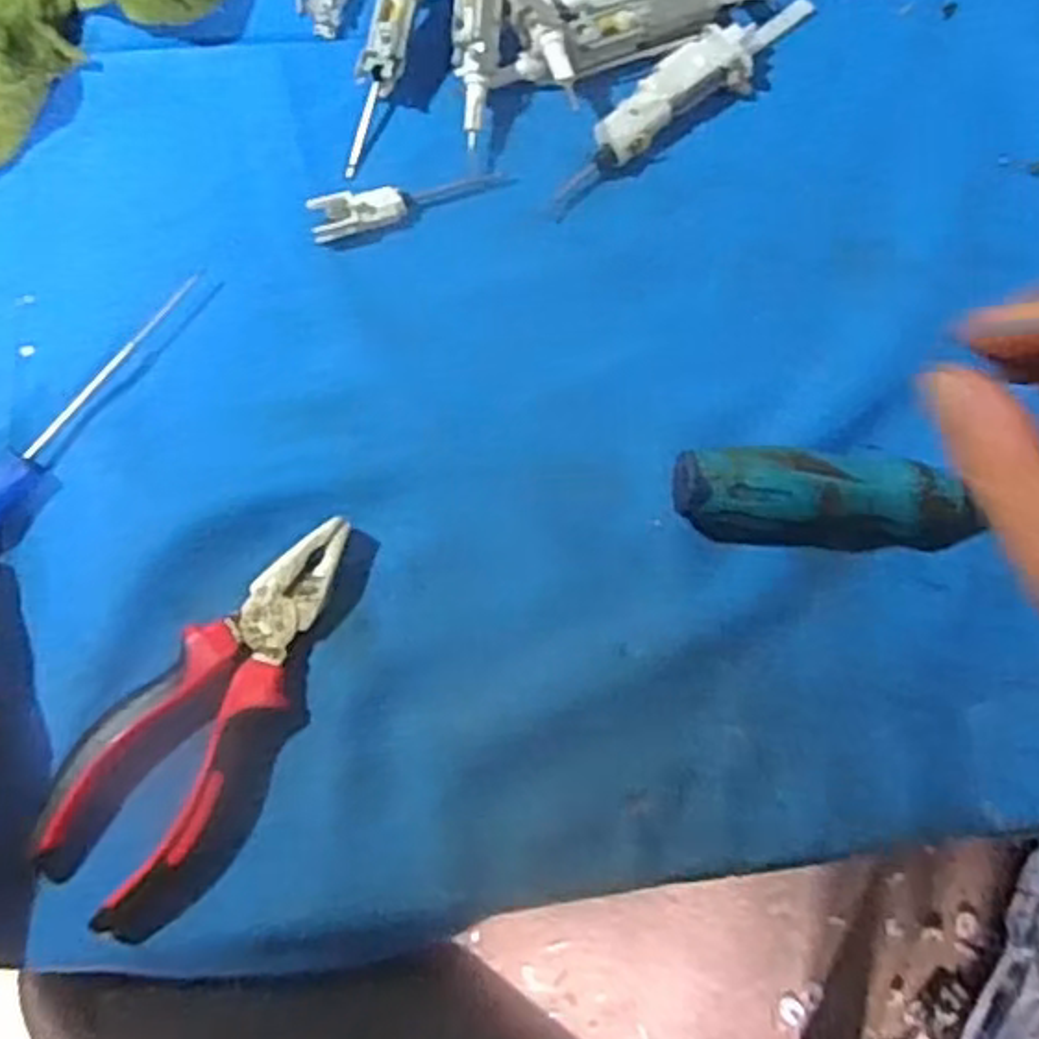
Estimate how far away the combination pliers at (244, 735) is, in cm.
40.2
